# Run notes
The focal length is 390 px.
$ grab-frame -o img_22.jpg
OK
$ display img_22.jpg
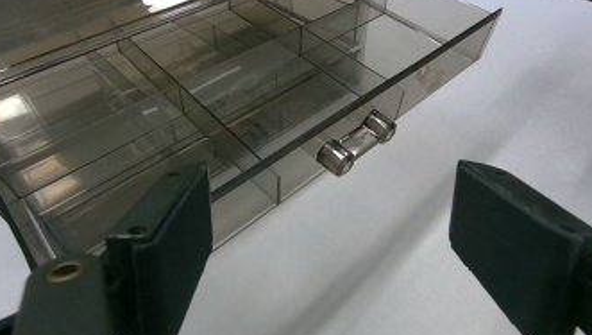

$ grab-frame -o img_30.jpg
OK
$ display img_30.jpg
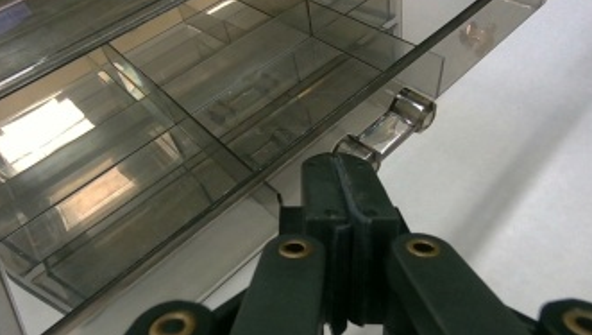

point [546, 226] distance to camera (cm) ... 18
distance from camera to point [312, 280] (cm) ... 6
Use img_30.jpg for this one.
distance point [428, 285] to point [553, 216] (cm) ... 16
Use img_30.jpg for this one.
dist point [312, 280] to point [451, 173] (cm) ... 17
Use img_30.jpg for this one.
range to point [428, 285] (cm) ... 6
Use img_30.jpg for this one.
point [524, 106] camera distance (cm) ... 23
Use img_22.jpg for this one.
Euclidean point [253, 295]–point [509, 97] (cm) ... 24
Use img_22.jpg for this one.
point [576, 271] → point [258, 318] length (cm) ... 16
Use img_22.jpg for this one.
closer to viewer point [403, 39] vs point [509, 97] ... point [403, 39]
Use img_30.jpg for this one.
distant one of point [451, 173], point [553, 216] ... point [451, 173]
